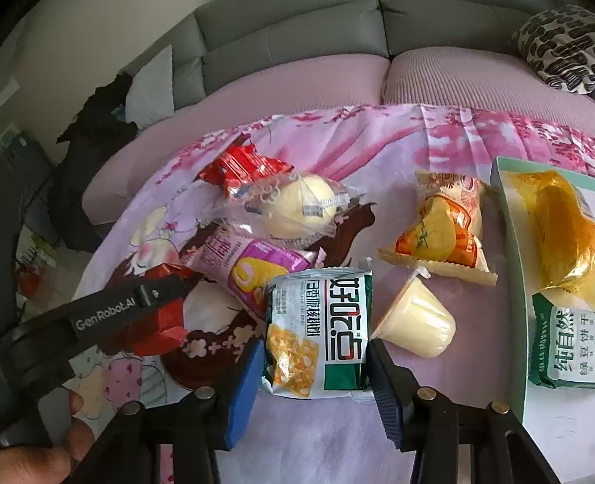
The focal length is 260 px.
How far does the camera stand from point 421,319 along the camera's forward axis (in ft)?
0.351

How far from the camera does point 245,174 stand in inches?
9.04

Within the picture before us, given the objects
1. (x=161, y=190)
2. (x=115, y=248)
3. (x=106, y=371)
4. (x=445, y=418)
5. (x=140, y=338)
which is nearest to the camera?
(x=445, y=418)

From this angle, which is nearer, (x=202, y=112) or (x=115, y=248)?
(x=115, y=248)

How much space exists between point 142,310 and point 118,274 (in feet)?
0.743

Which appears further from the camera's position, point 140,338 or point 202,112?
point 202,112

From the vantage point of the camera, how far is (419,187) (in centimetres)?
16.9

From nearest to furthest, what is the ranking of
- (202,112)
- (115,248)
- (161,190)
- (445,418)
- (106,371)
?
(445,418) → (106,371) → (115,248) → (161,190) → (202,112)

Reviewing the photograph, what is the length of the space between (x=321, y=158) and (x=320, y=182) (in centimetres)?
9.6

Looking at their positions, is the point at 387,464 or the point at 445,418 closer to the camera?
the point at 445,418

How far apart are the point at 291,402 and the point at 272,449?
0.105 feet

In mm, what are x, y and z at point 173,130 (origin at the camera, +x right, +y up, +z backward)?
(-385, 356, -685)

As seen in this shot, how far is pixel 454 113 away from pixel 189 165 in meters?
0.390

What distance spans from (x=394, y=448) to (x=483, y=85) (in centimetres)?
51.4

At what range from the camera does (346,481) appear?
8.8cm

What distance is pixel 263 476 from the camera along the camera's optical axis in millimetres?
101

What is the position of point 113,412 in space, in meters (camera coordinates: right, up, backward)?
(-0.174, -0.146, -0.153)

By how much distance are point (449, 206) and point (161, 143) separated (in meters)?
0.792

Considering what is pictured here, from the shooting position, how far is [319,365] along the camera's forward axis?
4.27 inches

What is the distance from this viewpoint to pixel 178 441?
0.048 metres

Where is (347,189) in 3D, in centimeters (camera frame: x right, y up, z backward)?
(3.8, 4.1, -19.6)

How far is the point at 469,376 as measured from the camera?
0.331ft

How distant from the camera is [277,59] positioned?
781 millimetres
